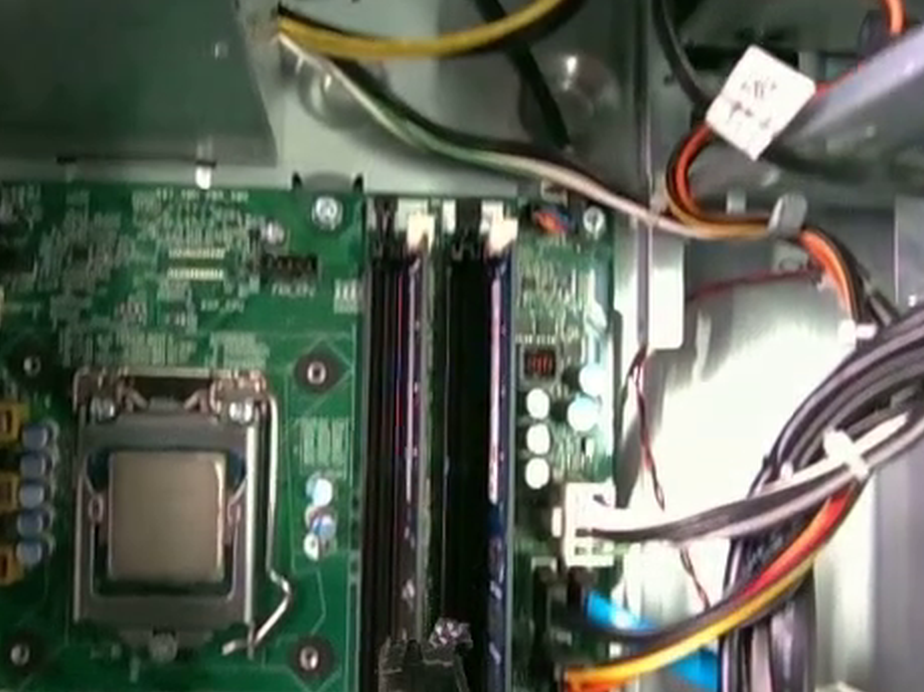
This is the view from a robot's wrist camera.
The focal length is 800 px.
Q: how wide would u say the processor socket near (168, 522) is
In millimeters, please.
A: It measures about 30 millimeters.
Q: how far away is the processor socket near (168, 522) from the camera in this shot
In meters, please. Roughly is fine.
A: I'd estimate 0.20 meters.
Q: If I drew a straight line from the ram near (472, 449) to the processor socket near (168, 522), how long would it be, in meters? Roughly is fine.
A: 0.08 meters
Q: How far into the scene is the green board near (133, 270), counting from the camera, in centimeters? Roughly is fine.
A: Roughly 21 centimeters from the viewpoint.
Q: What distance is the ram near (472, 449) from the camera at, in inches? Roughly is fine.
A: 8 inches, roughly.
